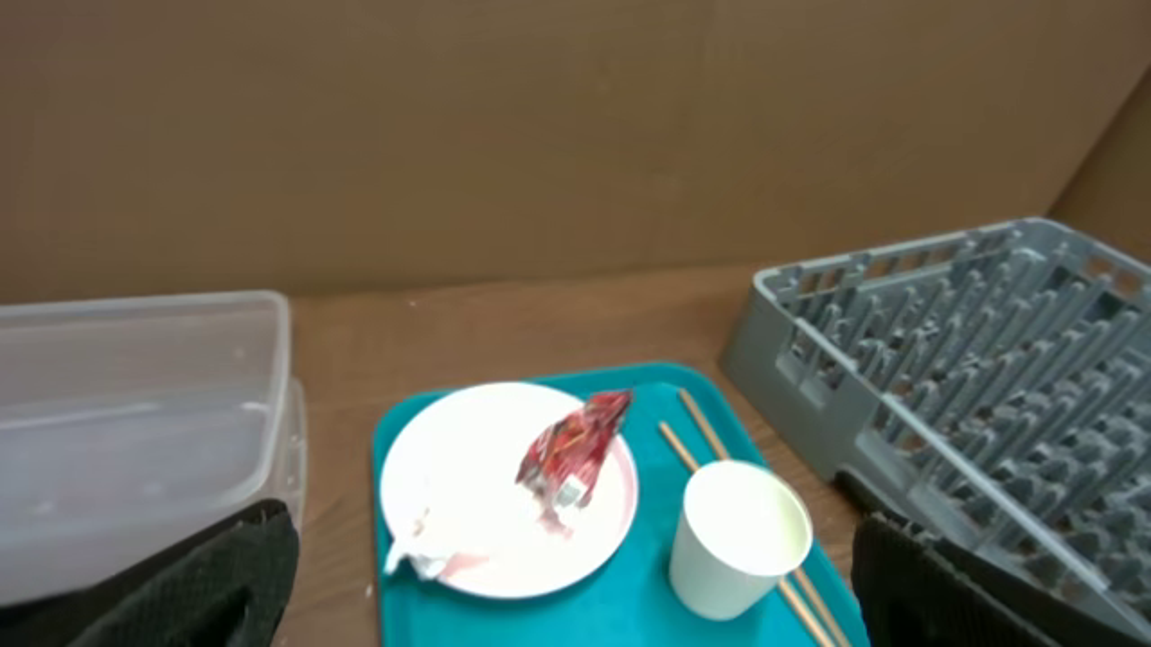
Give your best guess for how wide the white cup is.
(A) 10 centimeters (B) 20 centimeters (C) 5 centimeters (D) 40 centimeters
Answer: (A) 10 centimeters
